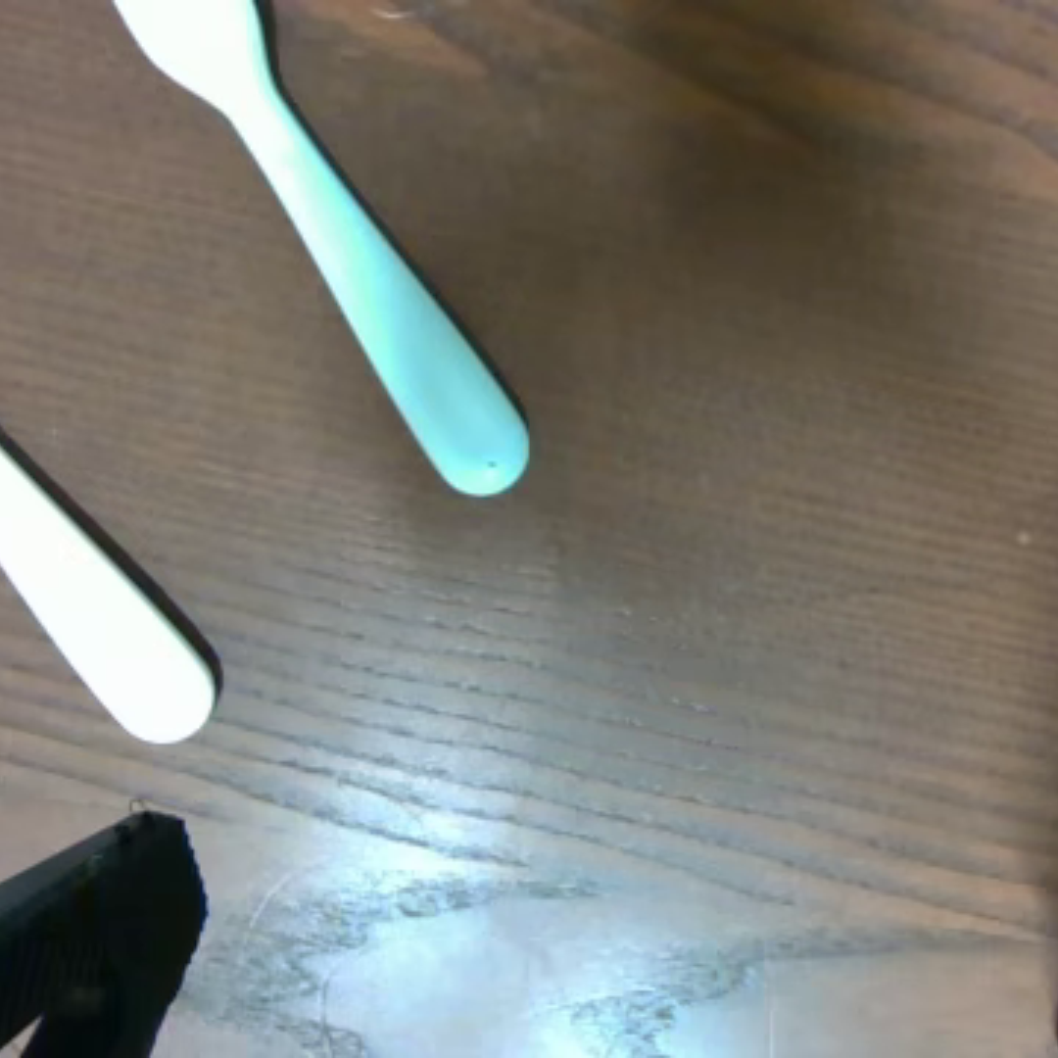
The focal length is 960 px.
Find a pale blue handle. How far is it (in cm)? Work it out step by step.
Location: (442, 386)
Edges: (255, 107), (507, 486)
Size in the image = sqrt((507 - 255)^2 + (486 - 107)^2) = 455 px
Physical size: about 10.2 cm
Distance from the camera = focal length * physical size / size in the image = 960 * 10.2 / 455 = 21.5 cm
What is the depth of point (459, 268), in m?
0.221
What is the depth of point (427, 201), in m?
0.220
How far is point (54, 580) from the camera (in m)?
0.213
